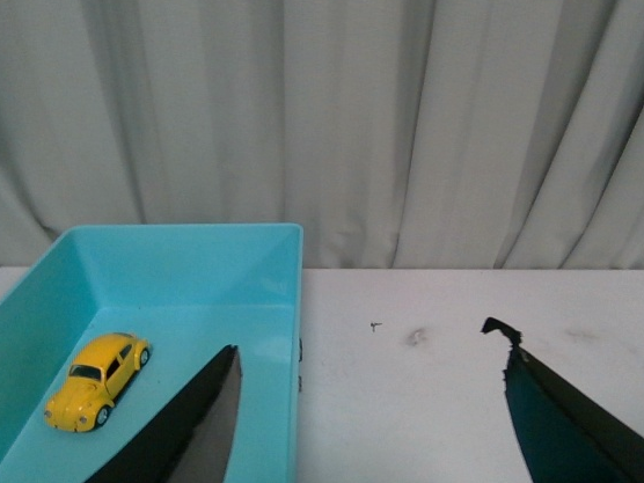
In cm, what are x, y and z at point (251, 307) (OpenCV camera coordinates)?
(-7.8, 7.4, 51.5)

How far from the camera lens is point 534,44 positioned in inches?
16.62

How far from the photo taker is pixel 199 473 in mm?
76

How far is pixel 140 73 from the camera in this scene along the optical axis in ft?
1.455

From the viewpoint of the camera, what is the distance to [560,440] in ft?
0.259

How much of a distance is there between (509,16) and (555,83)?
93mm

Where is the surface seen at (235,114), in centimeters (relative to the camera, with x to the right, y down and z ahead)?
(-8.6, -12.7, 46.4)

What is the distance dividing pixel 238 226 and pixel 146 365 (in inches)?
6.30

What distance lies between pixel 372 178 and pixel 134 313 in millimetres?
300

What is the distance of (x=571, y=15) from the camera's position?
1.384ft

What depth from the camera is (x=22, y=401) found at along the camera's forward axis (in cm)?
37.4

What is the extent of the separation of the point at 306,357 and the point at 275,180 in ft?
0.633

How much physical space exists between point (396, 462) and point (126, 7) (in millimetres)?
451

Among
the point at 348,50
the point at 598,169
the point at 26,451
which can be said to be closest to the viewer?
the point at 26,451

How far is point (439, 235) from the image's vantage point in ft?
1.824

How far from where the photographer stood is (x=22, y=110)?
1.505ft

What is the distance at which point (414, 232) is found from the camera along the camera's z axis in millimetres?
551

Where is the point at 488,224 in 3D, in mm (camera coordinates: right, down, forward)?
(196, -20, 545)

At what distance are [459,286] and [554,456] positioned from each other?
19.64 inches

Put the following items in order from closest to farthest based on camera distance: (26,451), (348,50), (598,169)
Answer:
(26,451)
(348,50)
(598,169)

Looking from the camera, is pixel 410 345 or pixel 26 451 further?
pixel 410 345
